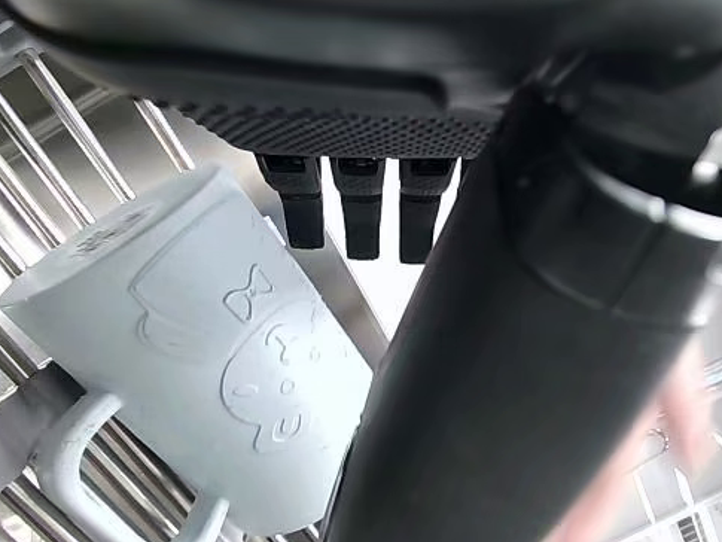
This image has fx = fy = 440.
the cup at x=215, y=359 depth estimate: 0.137 m
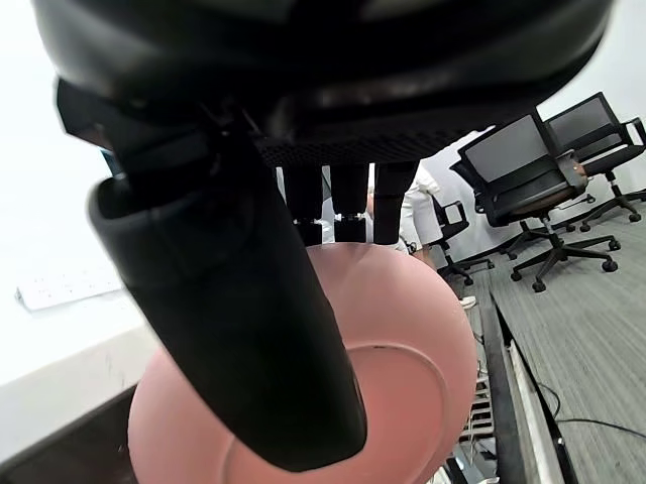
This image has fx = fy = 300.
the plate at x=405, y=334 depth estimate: 0.108 m
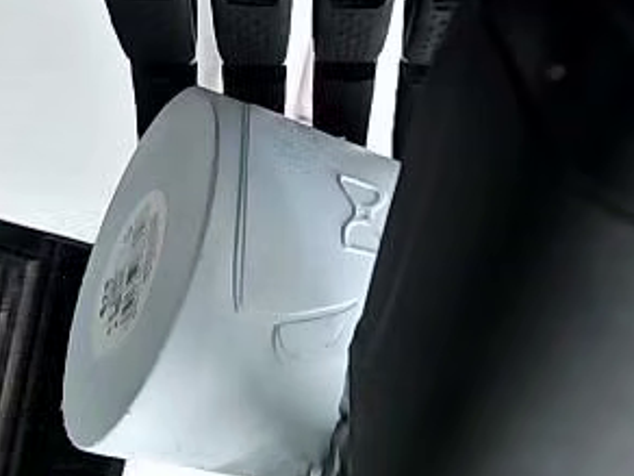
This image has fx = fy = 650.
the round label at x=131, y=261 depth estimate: 0.125 m
